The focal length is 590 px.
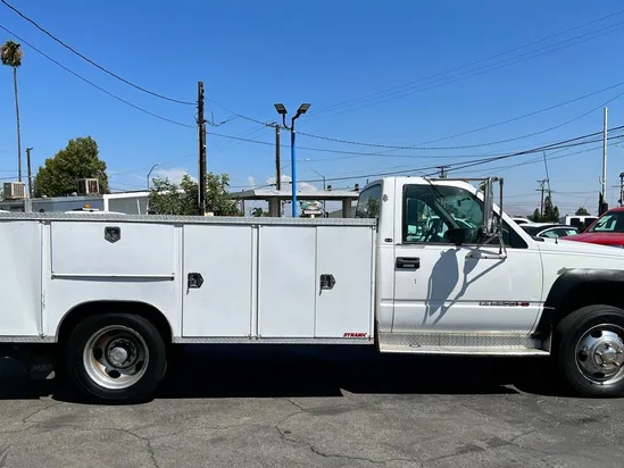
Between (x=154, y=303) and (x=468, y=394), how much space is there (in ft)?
10.8

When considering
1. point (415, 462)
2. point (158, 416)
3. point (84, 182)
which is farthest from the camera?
point (84, 182)

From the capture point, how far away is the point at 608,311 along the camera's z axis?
5.79 meters

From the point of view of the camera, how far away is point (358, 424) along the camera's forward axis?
16.7 ft

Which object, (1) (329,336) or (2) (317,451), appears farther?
(1) (329,336)

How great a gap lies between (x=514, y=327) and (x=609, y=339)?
3.08 feet

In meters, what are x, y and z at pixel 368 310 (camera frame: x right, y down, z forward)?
(0.53, 0.72, 5.55)

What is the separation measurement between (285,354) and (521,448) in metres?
3.66

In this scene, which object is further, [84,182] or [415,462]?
[84,182]

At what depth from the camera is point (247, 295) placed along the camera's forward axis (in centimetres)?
544

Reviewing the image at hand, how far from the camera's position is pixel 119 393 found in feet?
17.8

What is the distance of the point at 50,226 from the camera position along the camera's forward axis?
17.1 feet

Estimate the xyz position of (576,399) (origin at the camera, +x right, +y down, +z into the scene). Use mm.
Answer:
(2633, 1648, 5913)

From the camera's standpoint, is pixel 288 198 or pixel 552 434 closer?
pixel 552 434

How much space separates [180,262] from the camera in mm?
5360

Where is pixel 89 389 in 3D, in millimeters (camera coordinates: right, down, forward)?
(-2071, 1442, 5385)

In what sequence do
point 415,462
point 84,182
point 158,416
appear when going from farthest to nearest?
1. point 84,182
2. point 158,416
3. point 415,462

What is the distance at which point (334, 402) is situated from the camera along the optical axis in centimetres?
569

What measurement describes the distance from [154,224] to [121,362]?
1.37 meters

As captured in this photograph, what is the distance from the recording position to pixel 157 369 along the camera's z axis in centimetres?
541

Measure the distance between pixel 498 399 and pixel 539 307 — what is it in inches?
39.8

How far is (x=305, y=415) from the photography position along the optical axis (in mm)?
5306

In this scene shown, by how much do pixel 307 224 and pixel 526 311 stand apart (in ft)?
7.55
